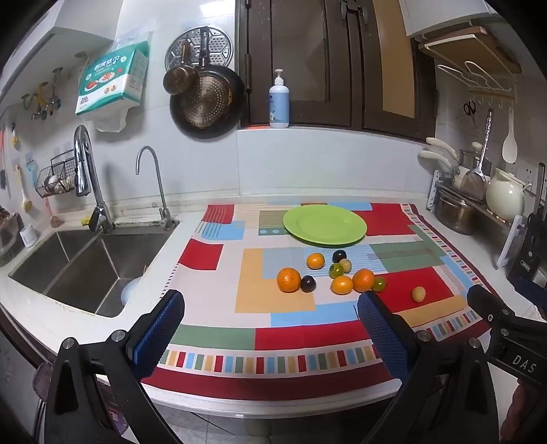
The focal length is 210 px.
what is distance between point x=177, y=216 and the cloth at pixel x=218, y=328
46.4 centimetres
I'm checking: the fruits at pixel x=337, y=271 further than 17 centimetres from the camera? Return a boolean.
true
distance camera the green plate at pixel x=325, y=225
54.7 centimetres
